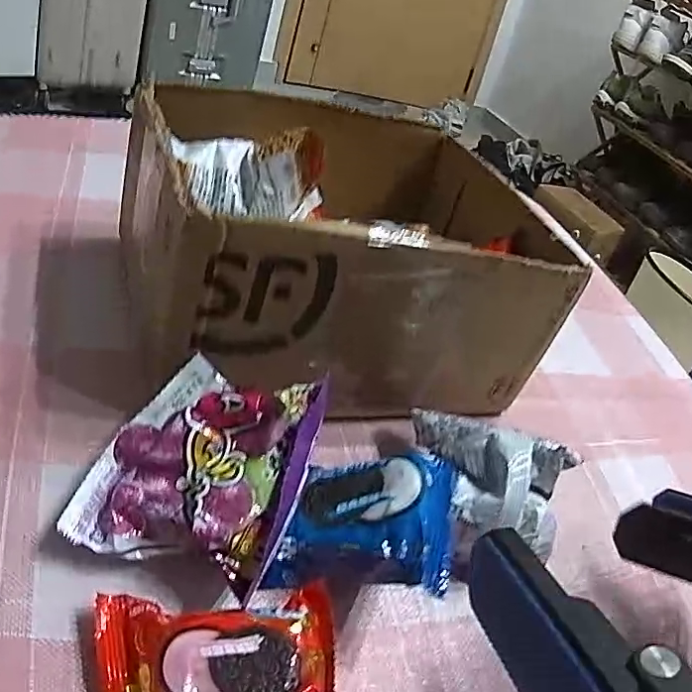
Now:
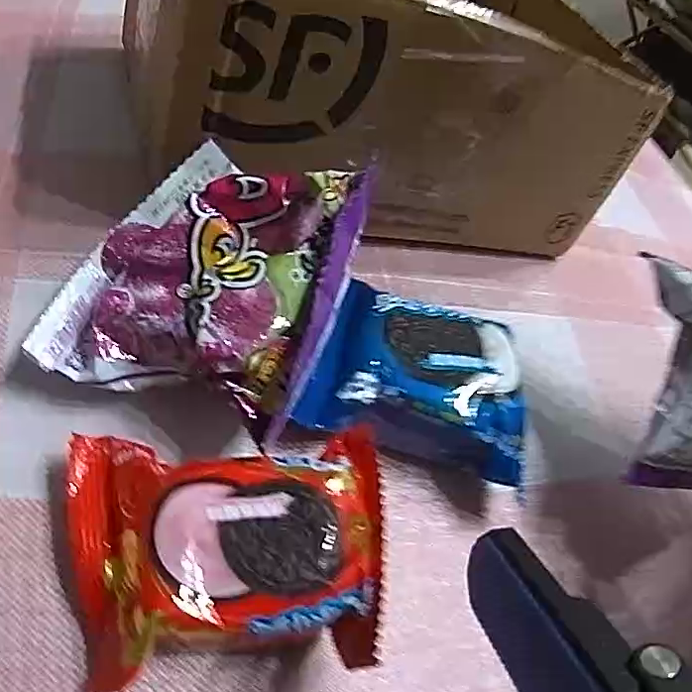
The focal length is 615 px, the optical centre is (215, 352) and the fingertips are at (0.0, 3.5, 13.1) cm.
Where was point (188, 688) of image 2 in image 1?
out of view
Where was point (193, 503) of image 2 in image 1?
[190, 644]
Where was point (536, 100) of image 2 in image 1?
[468, 298]
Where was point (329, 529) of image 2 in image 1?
[291, 660]
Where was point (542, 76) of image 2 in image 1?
[471, 280]
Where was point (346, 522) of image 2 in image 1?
[304, 654]
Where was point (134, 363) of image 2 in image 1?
[143, 538]
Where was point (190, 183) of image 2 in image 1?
[184, 390]
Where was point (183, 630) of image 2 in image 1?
out of view
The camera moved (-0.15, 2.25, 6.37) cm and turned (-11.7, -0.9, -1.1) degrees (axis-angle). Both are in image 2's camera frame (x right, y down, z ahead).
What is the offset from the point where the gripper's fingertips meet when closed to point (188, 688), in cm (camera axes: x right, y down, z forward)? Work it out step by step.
Match in image 1: out of view, so can't triangulate
Depth by eye ≈ 16.3 cm
Right of the camera ≈ -0.8 cm
Down from the camera ≈ 10.0 cm
From the fingertips = (right, down, depth) − fingertips = (-0.8, 10.0, 16.3) − (0.0, 3.5, 13.1) = (-0.8, 6.5, 3.2) cm
Between the fingers? no
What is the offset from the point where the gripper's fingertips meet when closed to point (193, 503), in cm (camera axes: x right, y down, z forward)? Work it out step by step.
Match in image 1: (190, 644)
Lens distortion: too large to triangulate
Depth by eye ≈ 16.3 cm
Right of the camera = (x − centre x) × depth ÷ focal length = (193 − 215) × 16.3 ÷ 615 = -0.6 cm
Down from the camera = (y − centre y) × depth ÷ focal length = (503 − 352) × 16.3 ÷ 615 = 4.0 cm
From the fingertips = (right, down, depth) − fingertips = (-0.6, 4.0, 16.3) − (0.0, 3.5, 13.1) = (-0.6, 0.5, 3.2) cm
Between the fingers? no
